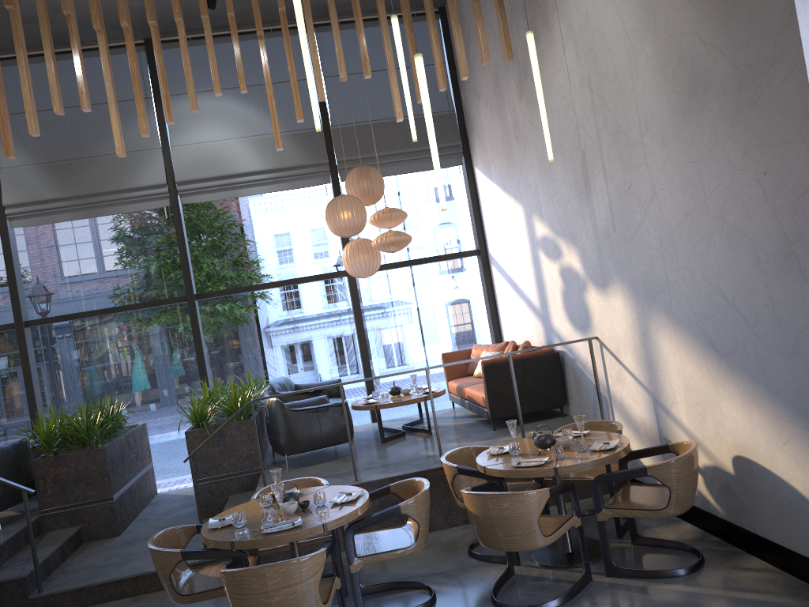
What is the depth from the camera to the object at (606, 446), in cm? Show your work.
Opposite edges: (588, 449), (619, 439)
True size across the line of sight ≈ 22.3 cm
Size in the image = √((619 - 588)² + (449 - 439)²) = 33 px
Focal length ≈ 700 px
Distance = focal length · true size / size in the image = 700 · 22.3 / 33 = 473.0 cm
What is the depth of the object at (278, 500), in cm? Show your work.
Opposite edges: (281, 482), (282, 519)
True size across the line of sight ≈ 22.8 cm
Size in the image = √((282 - 281)² + (519 - 482)²) = 37 px
Distance = focal length · true size / size in the image = 700 · 22.8 / 37 = 431.4 cm
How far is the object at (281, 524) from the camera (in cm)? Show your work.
Opposite edges: (260, 531), (302, 520)
True size across the line of sight ≈ 25.7 cm
Size in the image = √((302 - 260)² + (531 - 520)²) = 43 px
Distance = focal length · true size / size in the image = 700 · 25.7 / 43 = 418.4 cm
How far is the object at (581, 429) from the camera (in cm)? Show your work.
Opposite edges: (582, 414), (582, 445)
True size across the line of sight ≈ 21.4 cm
Size in the image = 445 - 414 = 31 px
Distance = focal length · true size / size in the image = 700 · 21.4 / 31 = 483.2 cm
